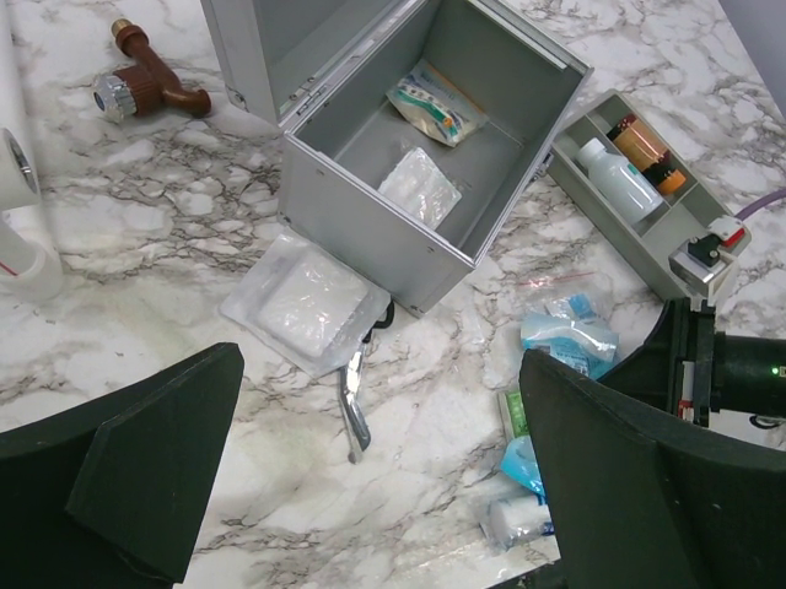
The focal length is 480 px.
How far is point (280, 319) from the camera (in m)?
0.382
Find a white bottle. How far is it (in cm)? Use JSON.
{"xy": [615, 177], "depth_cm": 50.4}
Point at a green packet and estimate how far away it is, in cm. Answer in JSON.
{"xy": [511, 405], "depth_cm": 41.4}
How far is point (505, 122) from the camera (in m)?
0.521
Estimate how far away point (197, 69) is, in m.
0.456
